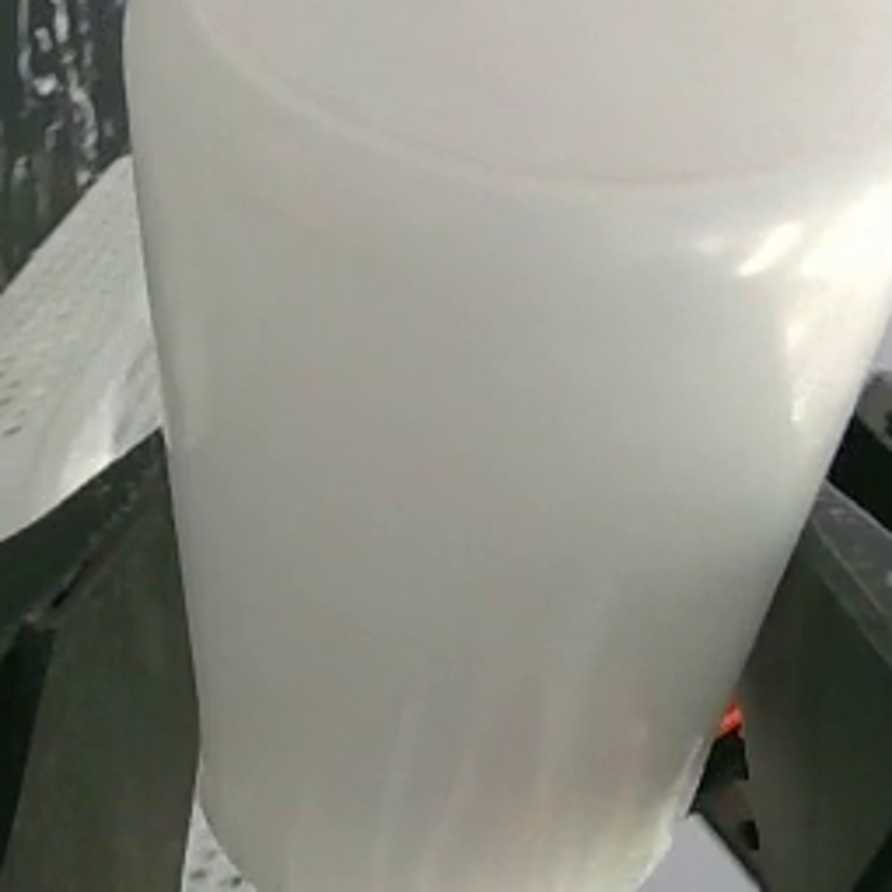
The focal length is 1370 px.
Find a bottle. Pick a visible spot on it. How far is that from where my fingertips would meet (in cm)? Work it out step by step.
Where the fingertips would meet: at (480, 466), depth ≈ 14.9 cm
Bottle: at (543, 117), depth ≈ 8.1 cm
Ahead = object depth − fingertip depth = 8.1 − 14.9 = -6.8 cm
Right of the fingertips ≈ 0.5 cm
Down from the fingertips ≈ -3.0 cm
Straight-line distance = √(ahead² + right² + down²) = √((-6.8)² + 0.5² + (-3.0)²) = 7.4 cm
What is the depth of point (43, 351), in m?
0.467
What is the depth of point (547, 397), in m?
0.084
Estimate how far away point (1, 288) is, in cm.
56.8
